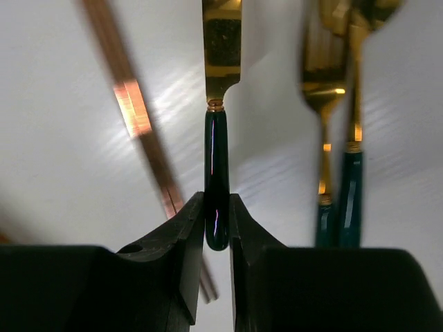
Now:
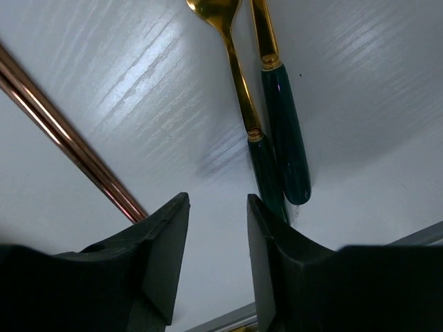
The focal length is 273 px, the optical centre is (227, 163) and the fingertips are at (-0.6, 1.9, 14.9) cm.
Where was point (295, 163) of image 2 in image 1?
[353, 228]
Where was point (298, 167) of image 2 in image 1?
[354, 231]
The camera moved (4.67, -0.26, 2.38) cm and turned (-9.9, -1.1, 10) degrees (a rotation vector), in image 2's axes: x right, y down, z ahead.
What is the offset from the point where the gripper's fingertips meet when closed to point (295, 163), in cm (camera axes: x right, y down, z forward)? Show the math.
In image 1: (353, 228)
Lens distortion: small
Corrected for the turn = (353, 228) rotated by (9.9, 1.1, -10) degrees = (362, 157)
Disparity in x = 362 - 295 = 67 px
Pixels from centre = 362 - 227 = 135 px
Depth = (focal length * move right - pixels from centre * move ahead) / disparity = (273 * 4.67 - 135 * 2.38) / 67 = (1274.91 - 321.3) / 67 = 953.61 / 67 = 14.2 cm
Right of the camera = (x - centre x) * depth / focal length = (295 - 227) * 14.2 / 273 = 3.5 cm
Down from the camera = (y - centre y) * depth / focal length = (163 - 163) * 14.2 / 273 = 0.0 cm
From the fingertips = (right, down, depth) - fingertips = (3.5, 0.0, 14.2) - (-0.6, 1.9, 14.9) = (4.1, -1.9, -0.7) cm
Would closing now pinch that exact spot? maybe
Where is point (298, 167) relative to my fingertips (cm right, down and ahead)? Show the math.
In image 1: (354, 231)
Lens distortion: small
Corrected for the turn = (354, 231) rotated by (9.9, 1.1, -10) degrees = (363, 160)
Disparity in x = 363 - 298 = 65 px
Pixels from centre = 363 - 227 = 136 px
Depth = (focal length * move right - pixels from centre * move ahead) / disparity = (273 * 4.67 - 136 * 2.38) / 65 = (1274.91 - 323.68) / 65 = 951.23 / 65 = 14.6 cm
Right of the camera = (x - centre x) * depth / focal length = (298 - 227) * 14.6 / 273 = 3.8 cm
Down from the camera = (y - centre y) * depth / focal length = (167 - 163) * 14.6 / 273 = 0.2 cm
From the fingertips = (right, down, depth) - fingertips = (3.8, 0.2, 14.6) - (-0.6, 1.9, 14.9) = (4.4, -1.7, -0.3) cm
Would closing now pinch that exact spot? maybe
